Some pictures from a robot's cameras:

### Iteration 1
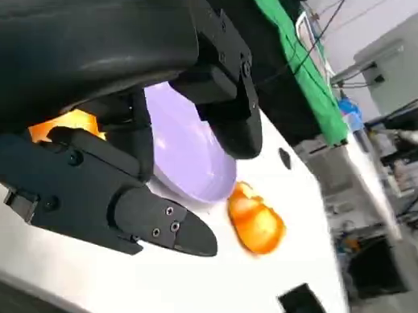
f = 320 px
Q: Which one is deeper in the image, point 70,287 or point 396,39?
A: Checking point 396,39 against point 70,287, the farther from the camera turns out to be point 396,39.
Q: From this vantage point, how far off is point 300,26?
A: In camera coordinates, point 300,26 has a depth of 42.2 in.
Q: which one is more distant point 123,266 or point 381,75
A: Of point 123,266 and point 381,75, the one sitting further away is point 381,75.

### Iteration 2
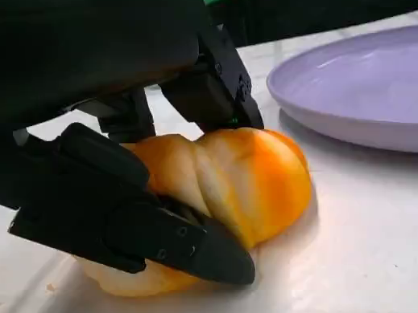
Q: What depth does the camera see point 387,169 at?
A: In camera coordinates, point 387,169 has a depth of 6.7 in.
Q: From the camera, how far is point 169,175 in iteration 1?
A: The camera sees point 169,175 in iteration 1 at a depth of 12.8 in.
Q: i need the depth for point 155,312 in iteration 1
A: Along the camera's viewing axis, point 155,312 in iteration 1 is 10.6 in out.
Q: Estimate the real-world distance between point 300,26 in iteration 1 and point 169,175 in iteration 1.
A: In the real scene, point 300,26 in iteration 1 and point 169,175 in iteration 1 are separated by 37.3 in, point to point.
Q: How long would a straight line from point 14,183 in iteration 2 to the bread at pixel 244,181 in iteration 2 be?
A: Taking depth into account, point 14,183 in iteration 2 and the bread at pixel 244,181 in iteration 2 are 3.1 in apart.
